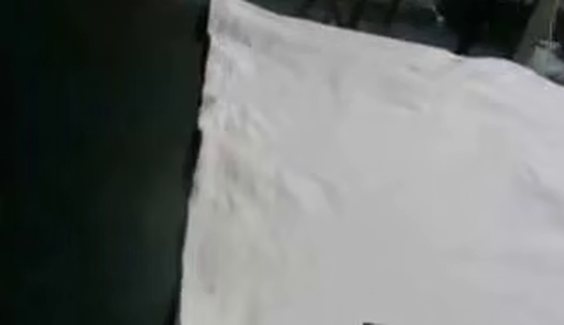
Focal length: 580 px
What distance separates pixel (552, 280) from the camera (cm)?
It's 35 centimetres away.
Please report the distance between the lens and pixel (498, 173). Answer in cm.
Estimated at 44 centimetres.
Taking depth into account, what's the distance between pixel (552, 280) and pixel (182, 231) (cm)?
Close to 22 centimetres.
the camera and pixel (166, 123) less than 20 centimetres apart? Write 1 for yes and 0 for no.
0
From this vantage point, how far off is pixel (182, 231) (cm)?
It's roughly 30 centimetres from the lens.
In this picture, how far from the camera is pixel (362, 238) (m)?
0.34 metres or so.
